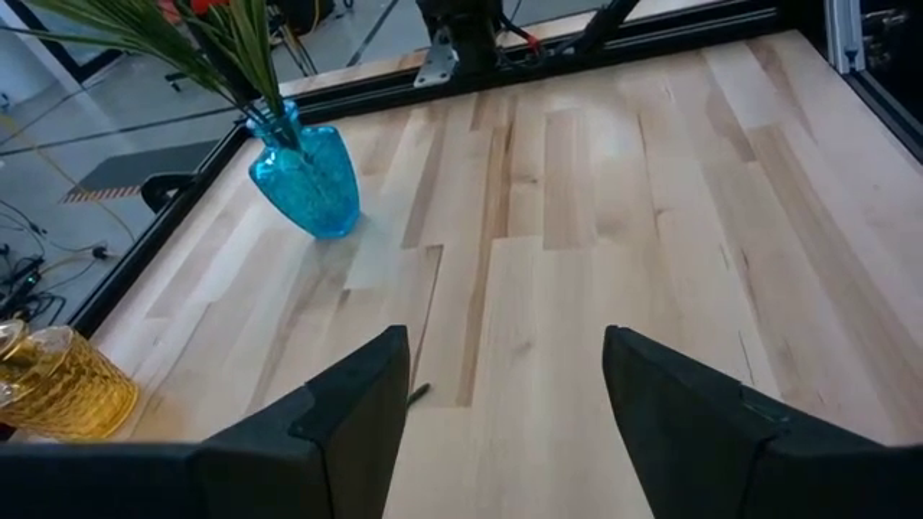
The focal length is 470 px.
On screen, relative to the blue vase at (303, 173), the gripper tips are lower.
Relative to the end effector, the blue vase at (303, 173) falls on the left.
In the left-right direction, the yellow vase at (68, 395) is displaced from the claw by 30 cm left.
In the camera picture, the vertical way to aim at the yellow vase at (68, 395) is down.
